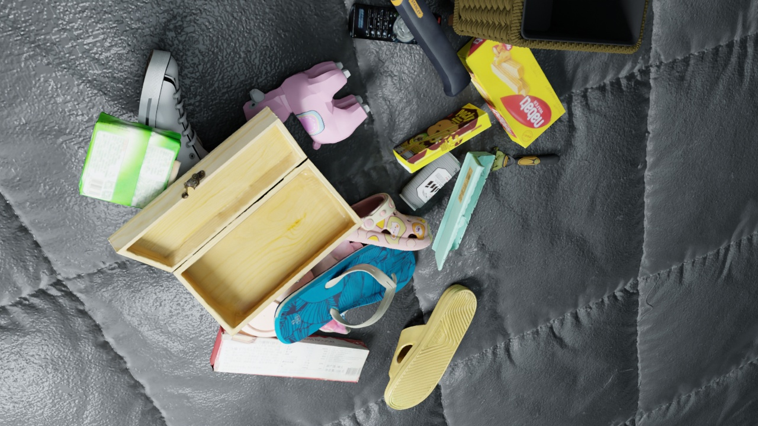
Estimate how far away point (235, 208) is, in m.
0.679
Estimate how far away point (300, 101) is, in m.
0.728
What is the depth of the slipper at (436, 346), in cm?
103.9
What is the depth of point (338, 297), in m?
0.843
